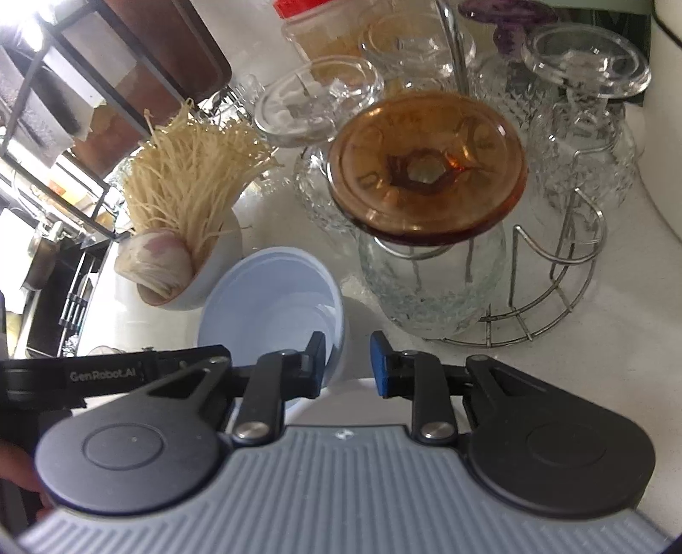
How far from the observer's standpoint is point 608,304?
15.0cm

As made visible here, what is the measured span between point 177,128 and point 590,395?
0.363m

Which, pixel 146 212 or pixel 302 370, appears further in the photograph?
pixel 146 212

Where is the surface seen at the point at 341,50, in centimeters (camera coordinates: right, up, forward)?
(-0.4, 19.0, 23.8)

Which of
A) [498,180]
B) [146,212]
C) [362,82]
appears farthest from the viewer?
[146,212]

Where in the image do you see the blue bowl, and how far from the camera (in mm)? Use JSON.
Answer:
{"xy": [273, 298], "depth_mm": 207}

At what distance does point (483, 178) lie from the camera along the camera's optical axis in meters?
0.076

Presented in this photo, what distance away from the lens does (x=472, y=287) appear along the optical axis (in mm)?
123

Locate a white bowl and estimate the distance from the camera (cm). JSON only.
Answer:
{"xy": [341, 392], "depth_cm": 14.2}

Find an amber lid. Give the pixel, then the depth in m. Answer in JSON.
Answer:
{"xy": [426, 171], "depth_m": 0.083}

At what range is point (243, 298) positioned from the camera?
0.207 metres

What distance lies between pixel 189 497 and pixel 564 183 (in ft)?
0.573

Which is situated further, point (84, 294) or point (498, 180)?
point (84, 294)

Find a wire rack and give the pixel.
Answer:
(554,294)

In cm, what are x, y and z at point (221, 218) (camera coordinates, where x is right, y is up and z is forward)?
(-9.0, 3.2, 21.7)

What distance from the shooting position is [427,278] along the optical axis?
0.420 feet

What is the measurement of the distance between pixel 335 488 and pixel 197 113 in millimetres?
301

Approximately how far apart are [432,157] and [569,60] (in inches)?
3.62

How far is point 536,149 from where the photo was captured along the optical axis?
141mm

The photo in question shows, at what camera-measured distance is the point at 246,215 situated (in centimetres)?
32.5

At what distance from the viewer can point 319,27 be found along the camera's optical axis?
21.7 cm
